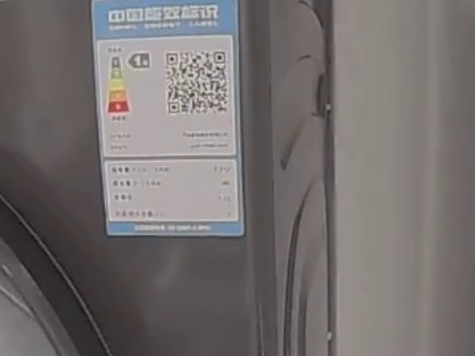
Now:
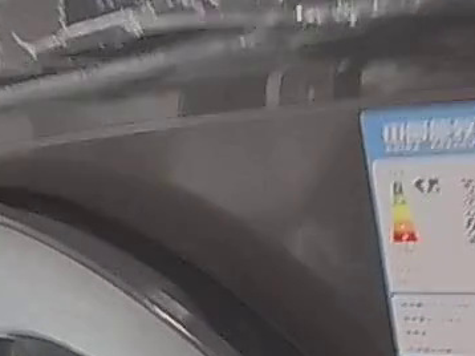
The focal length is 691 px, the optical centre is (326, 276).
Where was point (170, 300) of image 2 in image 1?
out of view
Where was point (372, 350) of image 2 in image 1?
[85, 217]
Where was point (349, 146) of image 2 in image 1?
[79, 29]
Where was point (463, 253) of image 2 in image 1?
[165, 120]
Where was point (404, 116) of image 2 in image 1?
[125, 1]
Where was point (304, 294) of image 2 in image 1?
[29, 165]
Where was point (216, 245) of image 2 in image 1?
out of view
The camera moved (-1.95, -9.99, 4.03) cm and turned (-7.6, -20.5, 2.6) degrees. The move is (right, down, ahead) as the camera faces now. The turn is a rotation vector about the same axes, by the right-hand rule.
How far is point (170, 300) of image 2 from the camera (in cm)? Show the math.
Same point in image 1: out of view, so can't triangulate
Depth by eye ≈ 27.4 cm
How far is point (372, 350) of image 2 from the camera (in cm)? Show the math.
Same point in image 1: (85, 217)
Lens distortion: too large to triangulate
Depth by eye ≈ 29.2 cm
